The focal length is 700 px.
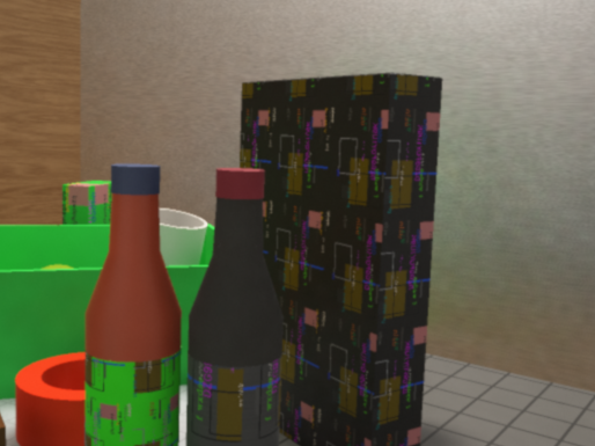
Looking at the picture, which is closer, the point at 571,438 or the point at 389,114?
the point at 389,114

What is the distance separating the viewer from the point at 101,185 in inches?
38.44

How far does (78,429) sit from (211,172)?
0.77 m

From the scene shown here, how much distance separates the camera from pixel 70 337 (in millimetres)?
658

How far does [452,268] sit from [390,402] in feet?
1.74

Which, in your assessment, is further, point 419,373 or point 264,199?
point 264,199

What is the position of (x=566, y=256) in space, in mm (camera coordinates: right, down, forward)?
(349, 43, 925)

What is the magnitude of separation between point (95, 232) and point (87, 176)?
549mm

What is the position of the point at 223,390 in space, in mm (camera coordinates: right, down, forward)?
(-44, 101, 422)

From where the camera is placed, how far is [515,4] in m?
0.93

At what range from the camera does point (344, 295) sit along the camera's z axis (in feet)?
1.72

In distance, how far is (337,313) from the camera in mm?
530

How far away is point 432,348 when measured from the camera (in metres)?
1.04

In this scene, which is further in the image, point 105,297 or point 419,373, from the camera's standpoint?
point 419,373

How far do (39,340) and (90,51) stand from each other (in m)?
0.91

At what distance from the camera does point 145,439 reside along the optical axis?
429 mm

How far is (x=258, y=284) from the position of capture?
0.43m
